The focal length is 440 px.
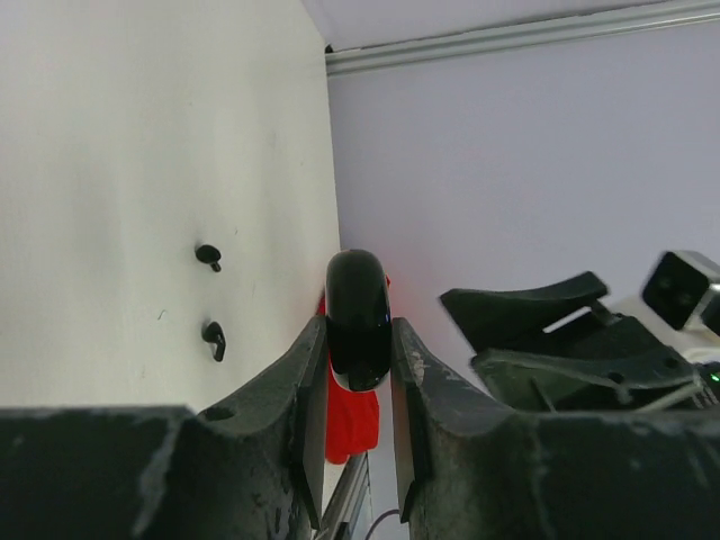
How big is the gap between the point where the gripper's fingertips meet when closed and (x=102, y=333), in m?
0.15

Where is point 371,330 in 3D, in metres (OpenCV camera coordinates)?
(0.002, 0.019, 0.135)

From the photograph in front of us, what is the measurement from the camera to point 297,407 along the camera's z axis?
8.0 cm

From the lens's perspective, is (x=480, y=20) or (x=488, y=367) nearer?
(x=488, y=367)

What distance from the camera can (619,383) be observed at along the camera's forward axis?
23.7 centimetres

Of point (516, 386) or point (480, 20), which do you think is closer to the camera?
point (516, 386)

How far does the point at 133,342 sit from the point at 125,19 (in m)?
0.19

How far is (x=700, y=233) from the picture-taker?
71.8 centimetres

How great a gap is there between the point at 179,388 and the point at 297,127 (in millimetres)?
385

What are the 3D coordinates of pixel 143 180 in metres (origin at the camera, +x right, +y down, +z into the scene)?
(-0.134, -0.053, 0.261)

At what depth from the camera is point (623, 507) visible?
0.099 feet

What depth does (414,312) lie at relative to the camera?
808 millimetres

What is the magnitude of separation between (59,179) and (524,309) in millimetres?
270

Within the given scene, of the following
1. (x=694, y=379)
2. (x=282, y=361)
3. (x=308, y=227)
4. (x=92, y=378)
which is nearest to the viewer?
(x=282, y=361)

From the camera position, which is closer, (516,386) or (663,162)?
(516,386)

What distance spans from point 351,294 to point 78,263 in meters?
0.15

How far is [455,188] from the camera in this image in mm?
781

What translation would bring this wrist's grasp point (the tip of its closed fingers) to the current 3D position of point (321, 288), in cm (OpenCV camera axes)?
(-6.3, 0.8, 47.7)

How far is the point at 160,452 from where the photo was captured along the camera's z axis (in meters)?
0.03

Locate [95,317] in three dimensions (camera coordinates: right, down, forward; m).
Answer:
(-0.136, 0.024, 0.217)

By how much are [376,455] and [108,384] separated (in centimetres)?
71.6

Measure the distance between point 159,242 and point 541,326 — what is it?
0.839 ft

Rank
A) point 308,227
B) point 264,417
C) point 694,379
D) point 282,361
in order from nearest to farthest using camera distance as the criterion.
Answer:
1. point 264,417
2. point 282,361
3. point 694,379
4. point 308,227

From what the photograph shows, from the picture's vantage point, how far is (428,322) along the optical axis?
80.3 cm

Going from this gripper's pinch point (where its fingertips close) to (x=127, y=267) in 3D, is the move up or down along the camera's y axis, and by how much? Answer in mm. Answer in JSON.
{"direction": "up", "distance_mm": 20}

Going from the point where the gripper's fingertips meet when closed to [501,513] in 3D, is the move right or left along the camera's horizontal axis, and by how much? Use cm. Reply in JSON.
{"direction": "right", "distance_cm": 1.7}

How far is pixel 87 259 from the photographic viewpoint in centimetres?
21.5
